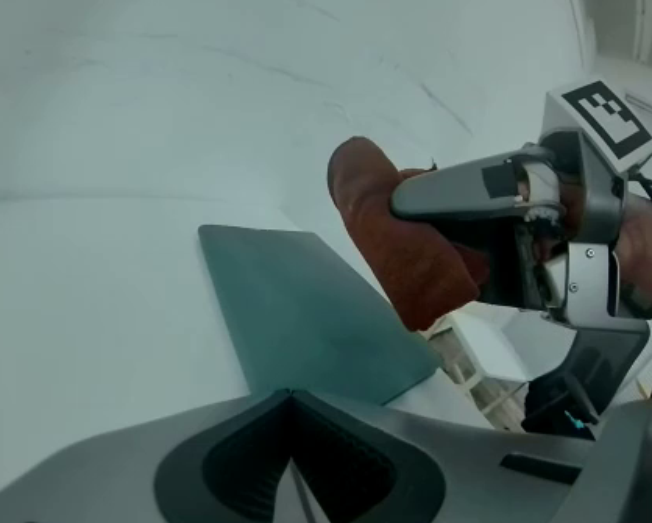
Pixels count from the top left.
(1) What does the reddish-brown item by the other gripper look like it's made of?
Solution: Soft fabric or suede-like material
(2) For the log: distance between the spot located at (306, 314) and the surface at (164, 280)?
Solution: 11.7 cm
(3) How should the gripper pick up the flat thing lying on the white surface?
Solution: Pinch it by an edge
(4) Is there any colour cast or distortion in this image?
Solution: Yes, it has a dull green-teal cast and a wide-angle, fisheye-like look.
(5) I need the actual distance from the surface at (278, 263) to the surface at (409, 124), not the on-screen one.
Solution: 43.0 cm
